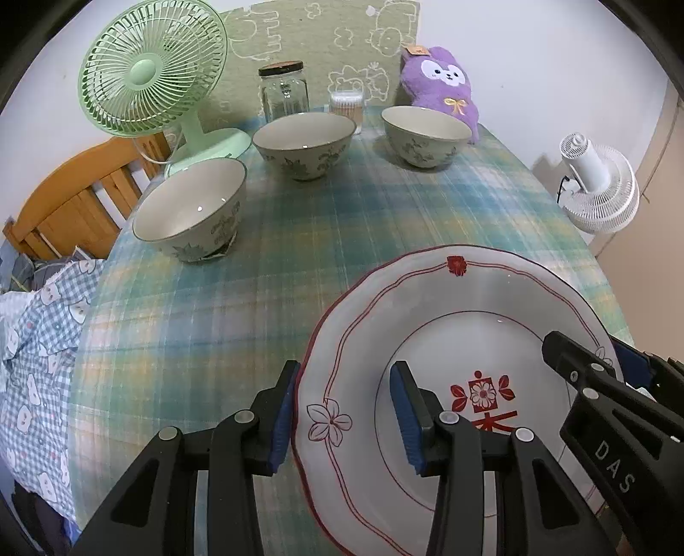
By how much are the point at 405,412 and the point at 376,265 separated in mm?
167

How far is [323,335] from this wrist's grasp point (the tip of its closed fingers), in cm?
2.7

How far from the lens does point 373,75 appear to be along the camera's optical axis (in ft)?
1.265

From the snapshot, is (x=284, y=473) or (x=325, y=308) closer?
(x=284, y=473)

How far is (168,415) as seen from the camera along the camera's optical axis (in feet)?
0.546

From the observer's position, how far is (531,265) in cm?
12.5

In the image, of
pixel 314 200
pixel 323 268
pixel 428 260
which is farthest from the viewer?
pixel 314 200

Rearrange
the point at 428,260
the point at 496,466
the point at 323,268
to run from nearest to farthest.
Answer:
the point at 496,466, the point at 428,260, the point at 323,268

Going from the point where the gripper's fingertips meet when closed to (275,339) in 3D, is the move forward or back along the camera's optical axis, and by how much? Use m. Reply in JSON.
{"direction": "forward", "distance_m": 0.072}

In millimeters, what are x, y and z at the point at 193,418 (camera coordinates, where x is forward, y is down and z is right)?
(167, 95, -120)

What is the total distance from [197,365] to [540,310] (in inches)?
9.88

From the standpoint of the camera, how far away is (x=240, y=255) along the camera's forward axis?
0.248m

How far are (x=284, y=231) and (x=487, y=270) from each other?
0.661 feet

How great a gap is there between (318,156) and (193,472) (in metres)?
0.279

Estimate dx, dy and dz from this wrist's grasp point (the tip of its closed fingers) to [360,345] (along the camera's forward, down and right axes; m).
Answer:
(-0.011, -0.013, 0.007)

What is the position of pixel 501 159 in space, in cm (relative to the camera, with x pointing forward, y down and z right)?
(36.2, -25.0, 28.2)

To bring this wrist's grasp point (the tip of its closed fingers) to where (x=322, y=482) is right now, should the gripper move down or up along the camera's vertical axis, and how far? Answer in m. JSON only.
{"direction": "down", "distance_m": 0.033}

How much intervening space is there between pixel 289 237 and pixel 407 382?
0.204m

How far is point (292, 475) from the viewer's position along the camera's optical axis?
14.9 centimetres

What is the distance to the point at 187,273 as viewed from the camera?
0.239 meters

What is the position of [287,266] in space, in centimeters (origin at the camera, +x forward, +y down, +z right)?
(23.9, -3.0, -5.3)

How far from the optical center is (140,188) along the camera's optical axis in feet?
1.604

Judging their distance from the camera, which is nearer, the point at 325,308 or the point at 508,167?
the point at 325,308

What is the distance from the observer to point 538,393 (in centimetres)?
11.2

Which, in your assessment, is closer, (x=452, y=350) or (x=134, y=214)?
(x=452, y=350)

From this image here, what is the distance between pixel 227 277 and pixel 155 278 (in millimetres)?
99

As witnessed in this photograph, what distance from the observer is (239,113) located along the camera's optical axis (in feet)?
1.376
